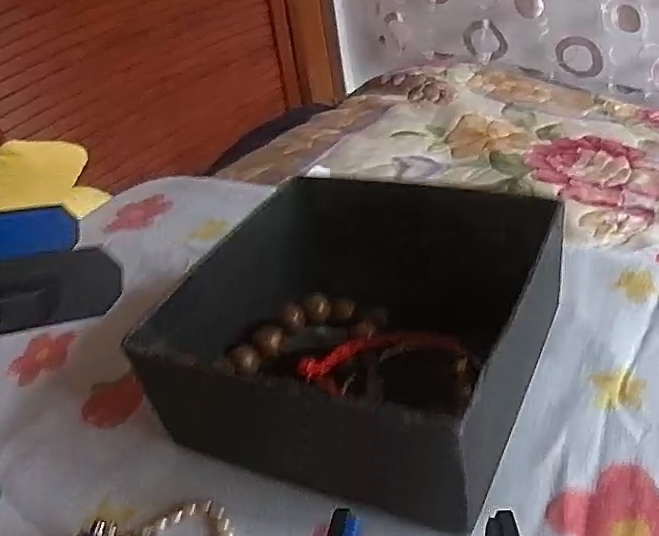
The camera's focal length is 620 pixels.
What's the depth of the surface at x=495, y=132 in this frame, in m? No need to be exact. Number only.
1.11
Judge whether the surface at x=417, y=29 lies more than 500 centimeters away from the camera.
No
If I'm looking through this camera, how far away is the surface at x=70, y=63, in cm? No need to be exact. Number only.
90
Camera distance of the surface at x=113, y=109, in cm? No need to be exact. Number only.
99
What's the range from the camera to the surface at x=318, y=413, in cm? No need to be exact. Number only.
17
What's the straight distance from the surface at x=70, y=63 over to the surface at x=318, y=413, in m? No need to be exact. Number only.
0.92
